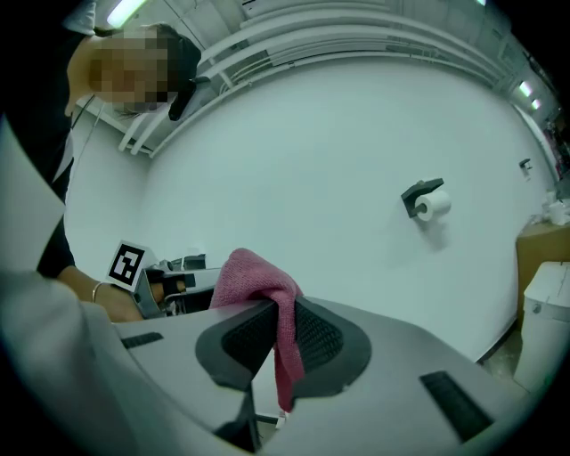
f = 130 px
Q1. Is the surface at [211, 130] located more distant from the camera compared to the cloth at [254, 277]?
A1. Yes

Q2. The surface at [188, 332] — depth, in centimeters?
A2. Roughly 4.7cm

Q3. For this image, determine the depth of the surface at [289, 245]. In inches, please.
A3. Roughly 21.1in

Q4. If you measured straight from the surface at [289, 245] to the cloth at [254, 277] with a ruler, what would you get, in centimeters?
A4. Roughly 44.1cm

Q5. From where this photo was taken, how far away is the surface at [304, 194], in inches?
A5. Roughly 22.0in

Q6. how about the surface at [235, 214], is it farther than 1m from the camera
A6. No

